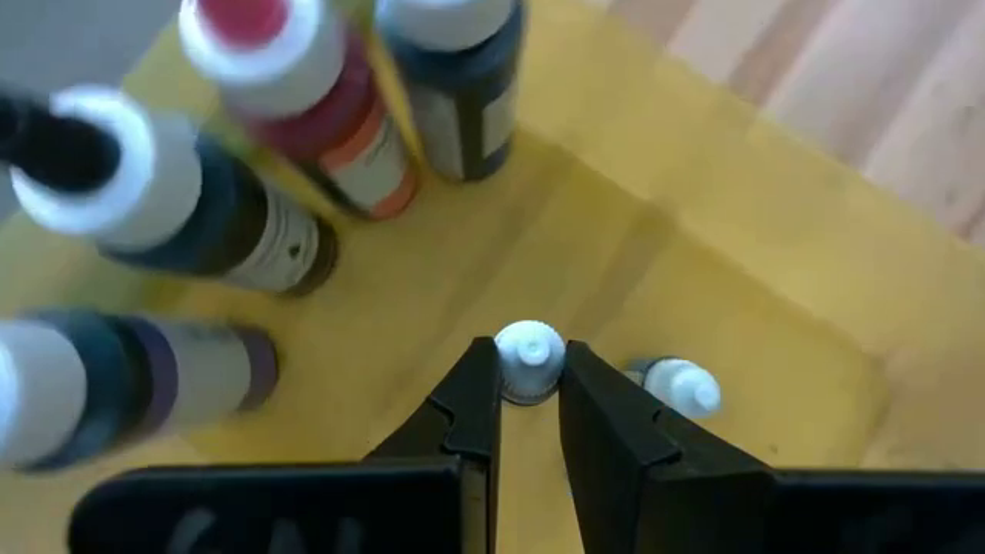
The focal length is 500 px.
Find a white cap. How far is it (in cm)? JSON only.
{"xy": [42, 370], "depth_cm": 9.0}
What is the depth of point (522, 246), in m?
0.185
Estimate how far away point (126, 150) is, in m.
0.089
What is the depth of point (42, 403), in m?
0.089
